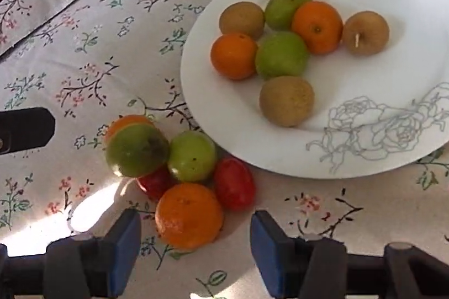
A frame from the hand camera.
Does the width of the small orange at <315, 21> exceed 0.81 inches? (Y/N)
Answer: Y
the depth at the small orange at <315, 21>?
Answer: Around 23.2 centimeters
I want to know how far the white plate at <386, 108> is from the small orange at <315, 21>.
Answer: Around 6.7 centimeters
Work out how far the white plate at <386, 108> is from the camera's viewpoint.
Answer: Around 20.7 centimeters
